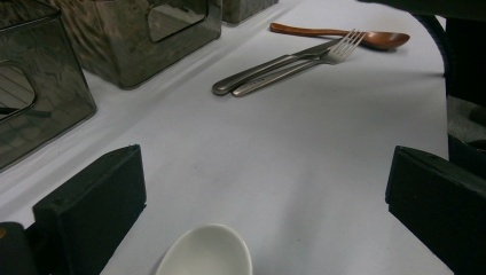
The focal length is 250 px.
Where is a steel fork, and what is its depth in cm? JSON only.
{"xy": [304, 63], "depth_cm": 27.6}
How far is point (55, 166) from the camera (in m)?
0.160
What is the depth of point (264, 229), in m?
0.145
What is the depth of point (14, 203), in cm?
14.1
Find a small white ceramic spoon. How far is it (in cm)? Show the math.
Position in the image: (206, 252)
Opposite edges: (169, 249), (248, 249)
Size in the image = 248 - 169 = 79 px
Actual size ≈ 4.0 cm
Distance = focal length × actual size / size in the image = 250 × 4.0 / 79 = 12.7 cm
